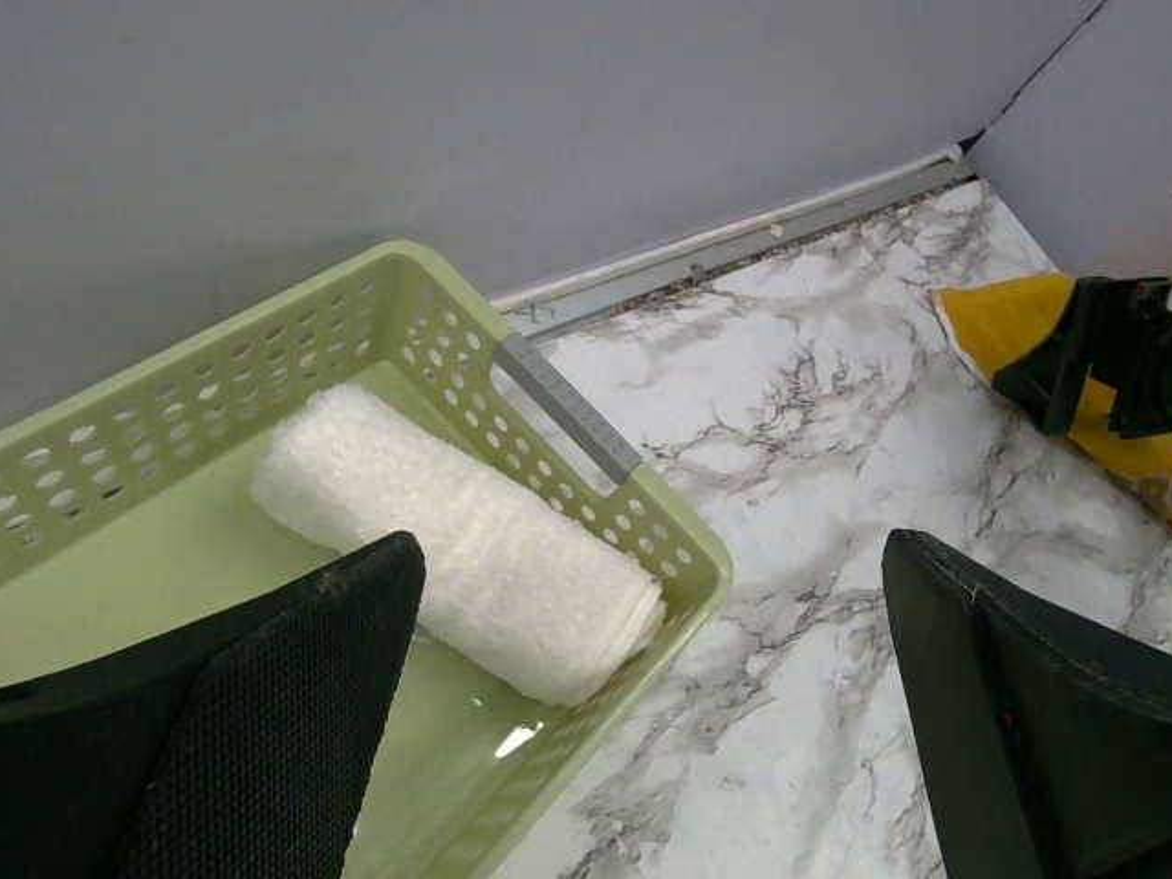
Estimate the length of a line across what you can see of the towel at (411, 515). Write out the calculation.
Real span ≈ 15.7 cm
Endpoints: (278, 426), (623, 659)
Span in pixels = √((623 − 278)² + (659 − 426)²) = 416 px
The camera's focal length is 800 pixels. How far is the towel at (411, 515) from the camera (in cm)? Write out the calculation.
Distance from the camera = focal length × real span / span in pixels = 800 × 15.7 / 416 = 30.2 cm
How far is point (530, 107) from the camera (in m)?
0.327
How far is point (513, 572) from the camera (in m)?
0.313
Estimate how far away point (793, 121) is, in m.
0.485
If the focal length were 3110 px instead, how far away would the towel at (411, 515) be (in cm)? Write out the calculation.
Distance from the camera = focal length × real span / span in pixels = 3110 × 15.7 / 416 = 117.4 cm
